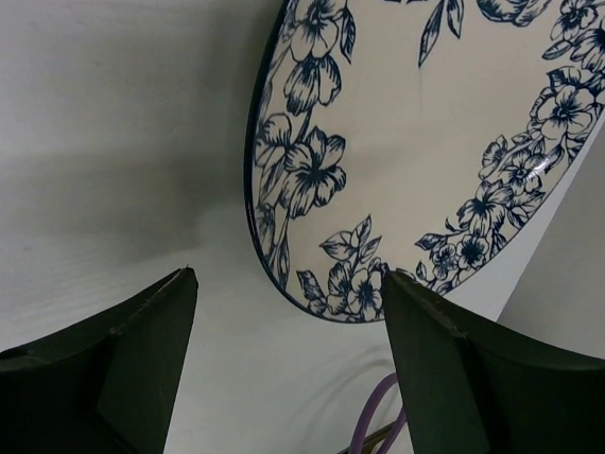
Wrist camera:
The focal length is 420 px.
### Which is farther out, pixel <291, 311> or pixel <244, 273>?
pixel <291, 311>

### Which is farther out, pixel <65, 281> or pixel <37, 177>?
pixel <65, 281>

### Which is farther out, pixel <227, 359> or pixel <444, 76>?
pixel <227, 359>

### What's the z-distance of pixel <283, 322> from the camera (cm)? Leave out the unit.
22.0

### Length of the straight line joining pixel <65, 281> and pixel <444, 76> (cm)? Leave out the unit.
16.6

